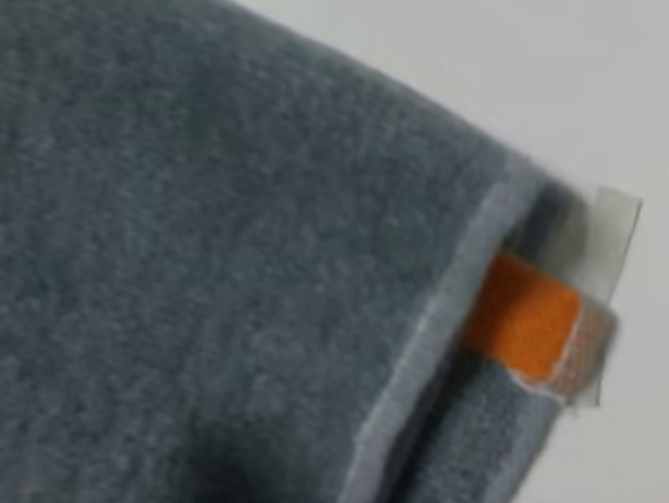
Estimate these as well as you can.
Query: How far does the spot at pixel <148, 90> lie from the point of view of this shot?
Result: ~0.153 m.
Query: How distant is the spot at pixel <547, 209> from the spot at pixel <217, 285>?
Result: ~0.059 m.
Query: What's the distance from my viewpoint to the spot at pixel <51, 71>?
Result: ~0.157 m.
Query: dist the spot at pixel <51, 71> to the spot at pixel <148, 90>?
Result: ~0.018 m.
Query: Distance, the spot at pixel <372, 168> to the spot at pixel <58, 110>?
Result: ~0.056 m.
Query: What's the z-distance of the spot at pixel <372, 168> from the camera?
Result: ~0.143 m.
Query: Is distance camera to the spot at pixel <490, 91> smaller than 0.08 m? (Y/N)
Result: N.
